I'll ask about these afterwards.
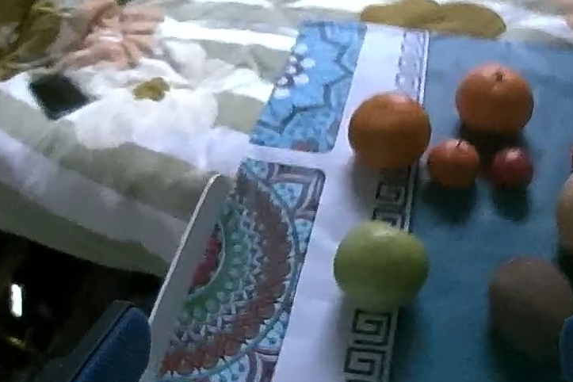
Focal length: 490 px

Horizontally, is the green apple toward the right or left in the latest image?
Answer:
right
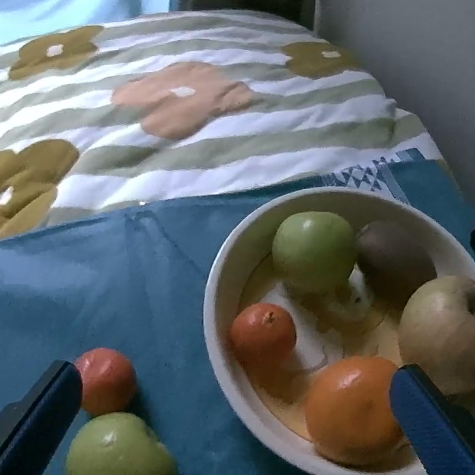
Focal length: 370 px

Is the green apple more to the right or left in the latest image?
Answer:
left
